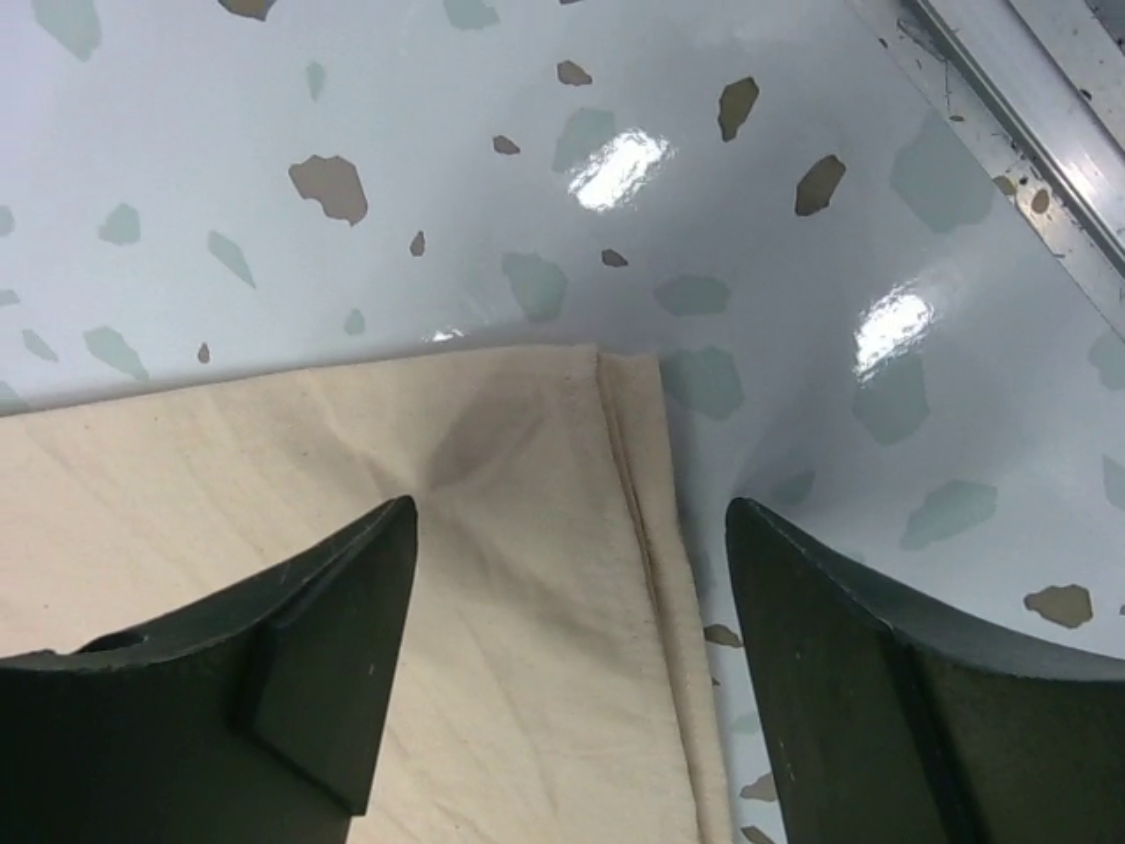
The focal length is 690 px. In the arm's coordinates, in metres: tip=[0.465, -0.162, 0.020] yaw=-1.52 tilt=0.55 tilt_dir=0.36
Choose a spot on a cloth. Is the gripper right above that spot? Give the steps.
Cloth: pixel (552, 716)
Spot straight below the gripper: (577, 499)
Offset right in the image ≈ -0.007 m
Offset up in the image ≈ -0.068 m
Image right, in the arm's axes = (cos(yaw), sin(yaw)) = (cos(-1.52), sin(-1.52)) = (0.051, -0.999)
Image up, in the arm's axes = (-sin(yaw), cos(yaw)) = (0.999, 0.051)
Move = offset right * image right + offset up * image up = -0.007 * (0.051, -0.999) + (-0.068) * (0.999, 0.051) = (-0.068, 0.004) m
Target = tip + move = (0.465, -0.162) + (-0.068, 0.004) = (0.397, -0.158) m
Length of the move = sqrt((-0.068)^2 + 0.004^2) = 0.068 m
Lined up (within 0.02 m)? 0.068 >= 0.02, so no
